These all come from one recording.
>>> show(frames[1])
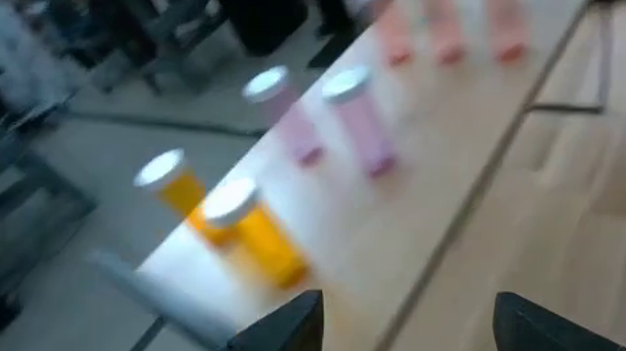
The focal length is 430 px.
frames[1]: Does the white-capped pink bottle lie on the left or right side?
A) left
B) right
B
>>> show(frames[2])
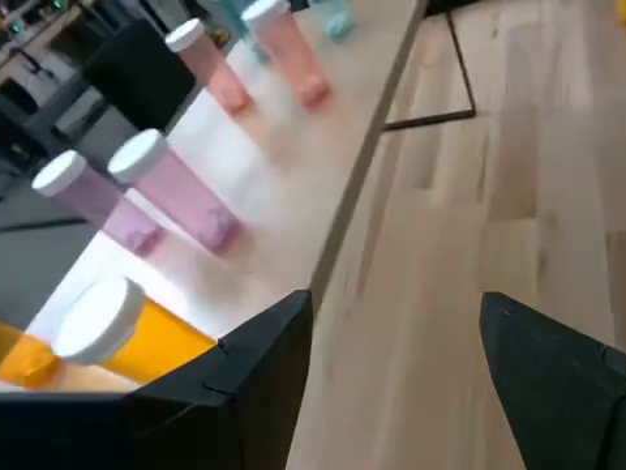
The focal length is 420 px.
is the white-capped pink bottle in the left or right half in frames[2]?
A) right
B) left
B
